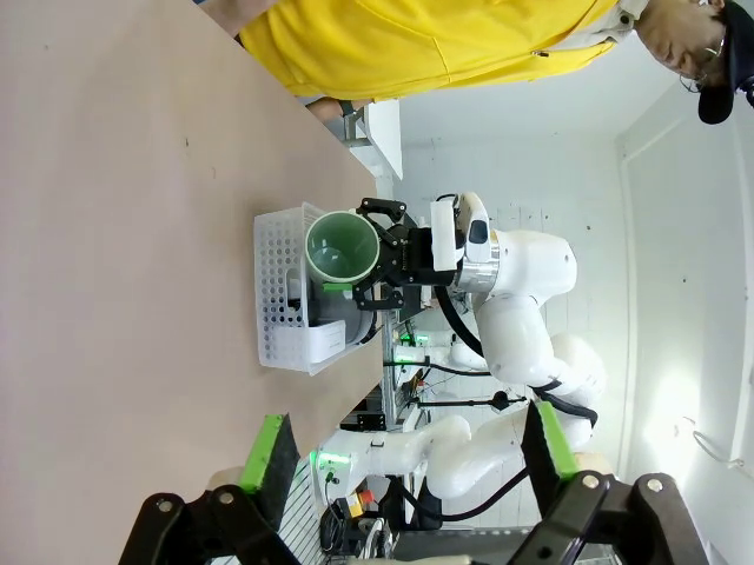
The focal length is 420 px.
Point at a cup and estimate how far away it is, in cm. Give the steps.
Location: (342, 240)
Edges: (305, 247), (378, 247)
Span in pixels = 378 - 305 = 73 px
True span: about 8.7 cm
Depth = focal length * true span / span in pixels = 420 * 8.7 / 73 = 50.1 cm
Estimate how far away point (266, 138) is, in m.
0.562
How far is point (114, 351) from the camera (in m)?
0.295
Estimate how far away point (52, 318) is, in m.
0.233
